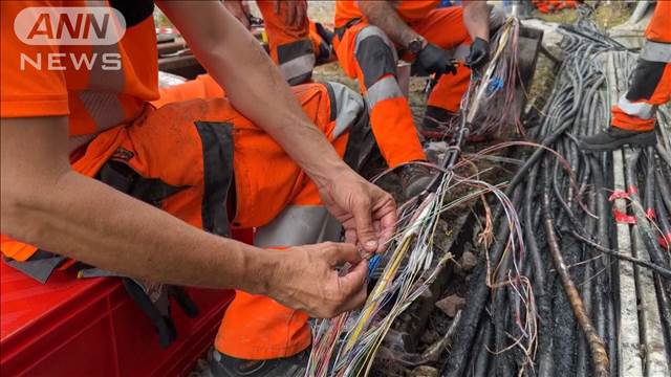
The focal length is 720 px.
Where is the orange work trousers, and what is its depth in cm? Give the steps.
Position in the image: (274, 214)
Edge pixels: (263, 358), (297, 86)
Size in the image = sqrt((297 - 263)^2 + (358 - 86)^2) = 274 px
True size: about 51.0 cm
Depth = focal length * true size / size in the image = 720 * 51.0 / 274 = 134.0 cm
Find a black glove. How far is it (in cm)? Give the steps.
Position in the image: (434, 61)
Edge pixels: (417, 57), (456, 67)
Size in the image = sqrt((456 - 417)^2 + (67 - 57)^2) = 40 px
True size: about 13.5 cm
Depth = focal length * true size / size in the image = 720 * 13.5 / 40 = 243.0 cm
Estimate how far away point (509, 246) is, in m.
1.727
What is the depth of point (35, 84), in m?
0.926
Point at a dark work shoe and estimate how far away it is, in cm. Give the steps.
Position in the image: (617, 139)
Edge pixels: (578, 145), (656, 136)
Size in the image = sqrt((656 - 578)^2 + (145 - 136)^2) = 79 px
True size: about 24.5 cm
Depth = focal length * true size / size in the image = 720 * 24.5 / 79 = 223.3 cm
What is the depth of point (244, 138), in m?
1.333
